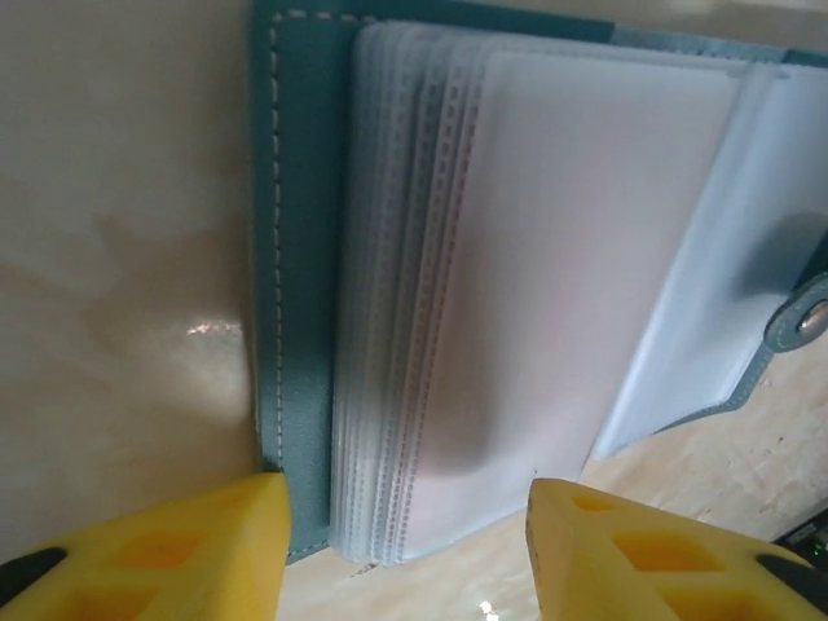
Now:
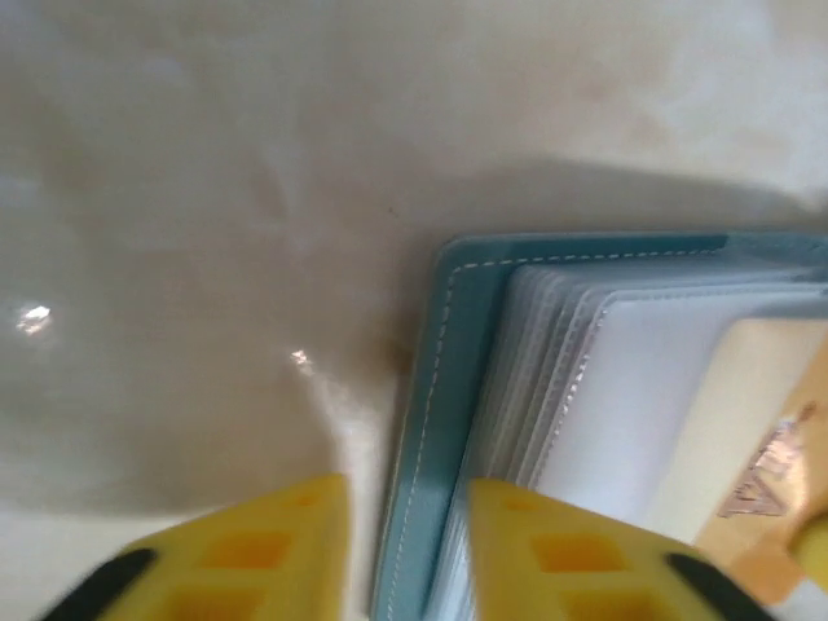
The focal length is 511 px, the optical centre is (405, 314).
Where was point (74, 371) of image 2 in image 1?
out of view
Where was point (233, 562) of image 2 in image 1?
on the gripper
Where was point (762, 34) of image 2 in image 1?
out of view
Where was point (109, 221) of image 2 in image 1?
out of view
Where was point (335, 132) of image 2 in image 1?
out of view
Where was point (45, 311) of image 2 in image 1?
out of view
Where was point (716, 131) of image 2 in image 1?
out of view
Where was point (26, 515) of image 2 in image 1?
out of view
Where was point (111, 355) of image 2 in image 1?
out of view
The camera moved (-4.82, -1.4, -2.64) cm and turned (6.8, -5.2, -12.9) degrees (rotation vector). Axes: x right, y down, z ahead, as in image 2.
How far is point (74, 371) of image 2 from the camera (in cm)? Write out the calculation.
Match in image 1: out of view, so can't triangulate
Depth: about 7.2 cm
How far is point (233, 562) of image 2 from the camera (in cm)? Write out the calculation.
Match in image 1: it moves with the camera, so can't triangulate
Depth: about 7.2 cm
